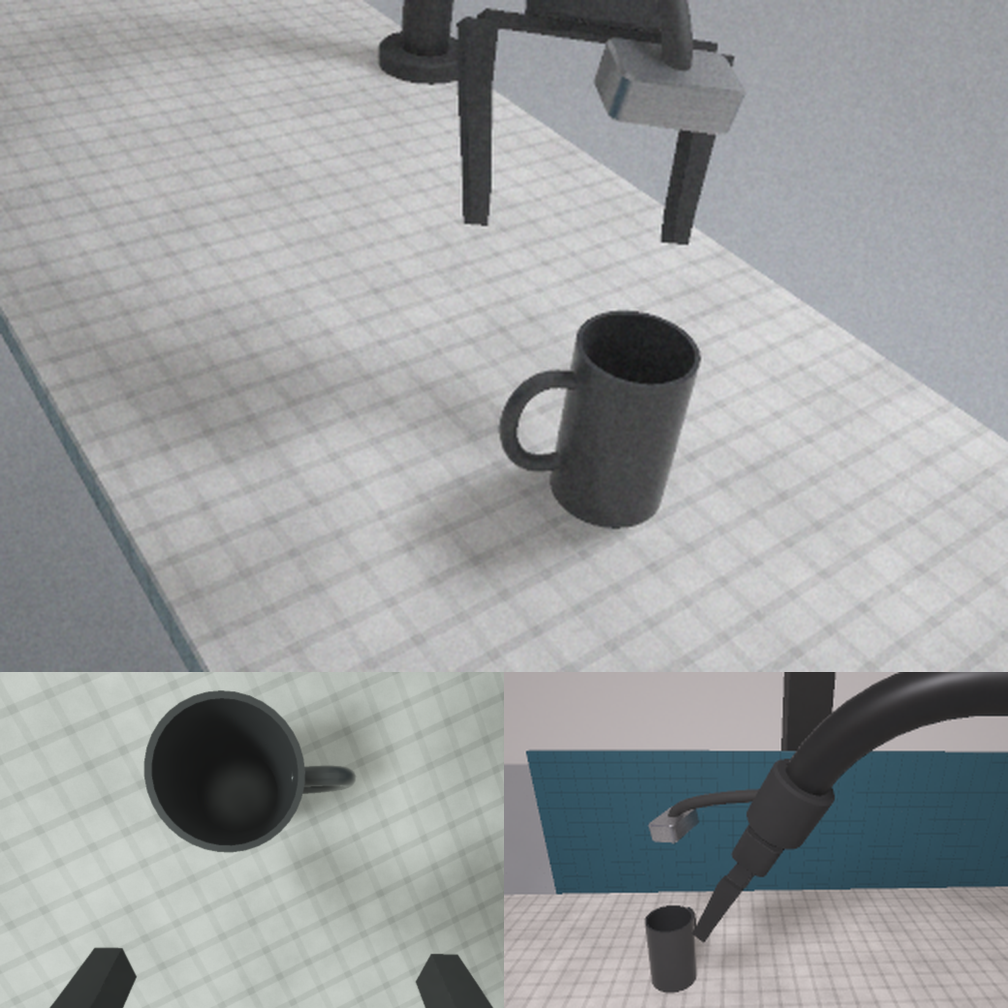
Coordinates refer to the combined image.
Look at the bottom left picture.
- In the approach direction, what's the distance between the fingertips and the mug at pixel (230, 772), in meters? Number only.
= 0.146
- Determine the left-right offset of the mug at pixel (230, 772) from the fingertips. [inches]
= 1.5 to the left
